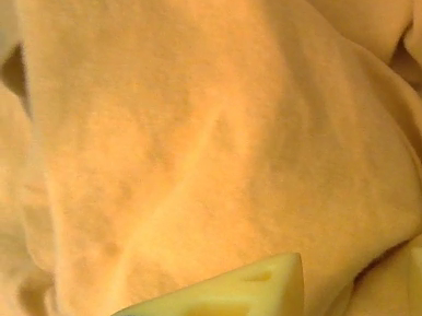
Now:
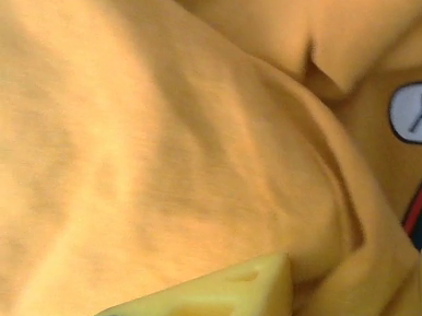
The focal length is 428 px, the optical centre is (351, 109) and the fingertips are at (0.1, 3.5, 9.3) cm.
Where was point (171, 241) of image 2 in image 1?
[275, 197]
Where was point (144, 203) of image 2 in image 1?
[257, 159]
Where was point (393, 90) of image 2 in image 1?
out of view
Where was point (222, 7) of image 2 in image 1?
out of view
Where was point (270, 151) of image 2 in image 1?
[366, 124]
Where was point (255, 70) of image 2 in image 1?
[354, 51]
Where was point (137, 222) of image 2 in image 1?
[250, 174]
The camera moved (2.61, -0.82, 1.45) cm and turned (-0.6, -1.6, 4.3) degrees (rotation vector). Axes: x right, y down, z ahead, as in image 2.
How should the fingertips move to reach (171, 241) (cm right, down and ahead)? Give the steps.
Match in image 1: (275, 197)
Lens distortion: small
Corrected for the turn = (275, 197) rotated by (0.6, 1.6, -4.3) degrees = (294, 197)
Parallax in x = 294 - 171 = 123 px
Pixels from centre = 294 - 351 = -57 px
Depth = (focal length · move right - pixels from centre · move ahead) / parallax = (428 · 2.61 - (-57) · 1.45) / 123 = (1117.08 - (-82.65)) / 123 = 1199.73 / 123 = 9.8 cm
Right of the camera = (x - centre x) · depth / focal length = (171 - 351) · 9.8 / 428 = -4.1 cm
Down from the camera = (y - centre y) · depth / focal length = (241 - 109) · 9.8 / 428 = 3.0 cm
Offset = (right, down, depth) - fingertips = (-4.1, 3.0, 9.8) - (0.1, 3.5, 9.3) = (-4.2, -0.5, 0.5) cm
Between the fingers? maybe
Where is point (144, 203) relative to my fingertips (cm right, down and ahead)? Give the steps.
Match in image 1: (257, 159)
Lens distortion: small
Corrected for the turn = (257, 159) rotated by (0.6, 1.6, -4.3) degrees = (273, 161)
Parallax in x = 273 - 144 = 129 px
Pixels from centre = 273 - 351 = -78 px
Depth = (focal length · move right - pixels from centre · move ahead) / parallax = (428 · 2.61 - (-78) · 1.45) / 129 = (1117.08 - (-113.1)) / 129 = 1230.18 / 129 = 9.5 cm
Right of the camera = (x - centre x) · depth / focal length = (144 - 351) · 9.5 / 428 = -4.6 cm
Down from the camera = (y - centre y) · depth / focal length = (203 - 109) · 9.5 / 428 = 2.1 cm
Offset = (right, down, depth) - fingertips = (-4.6, 2.1, 9.5) - (0.1, 3.5, 9.3) = (-4.7, -1.4, 0.2) cm
Between the fingers? maybe
